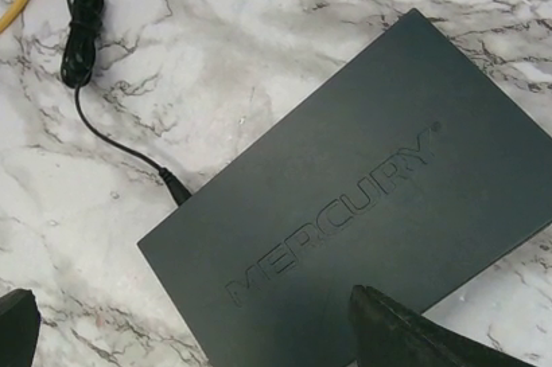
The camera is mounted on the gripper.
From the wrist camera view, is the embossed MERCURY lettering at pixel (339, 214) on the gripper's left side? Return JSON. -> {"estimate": false}
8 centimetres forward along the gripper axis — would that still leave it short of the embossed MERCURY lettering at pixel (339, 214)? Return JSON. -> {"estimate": false}
